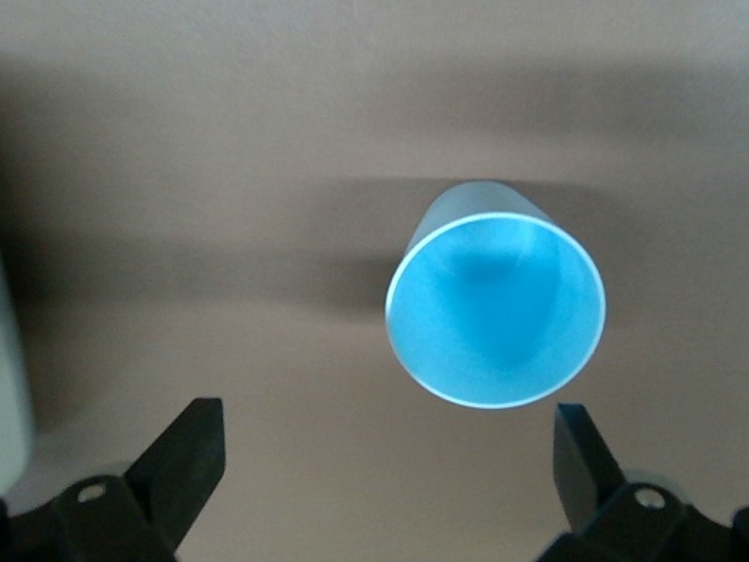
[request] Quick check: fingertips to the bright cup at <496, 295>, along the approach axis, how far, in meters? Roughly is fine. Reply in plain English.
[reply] Depth-wise, along the approach, the bright cup at <496, 295> lies in front of the fingers by 0.11m.
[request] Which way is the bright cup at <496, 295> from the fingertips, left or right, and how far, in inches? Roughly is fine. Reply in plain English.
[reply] The left/right gap between the gripper fingers and the bright cup at <496, 295> measures 2in right.
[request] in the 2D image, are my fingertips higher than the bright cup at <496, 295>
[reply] No.
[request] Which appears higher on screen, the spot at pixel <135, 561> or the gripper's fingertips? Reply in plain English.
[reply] The gripper's fingertips are higher in the photo.
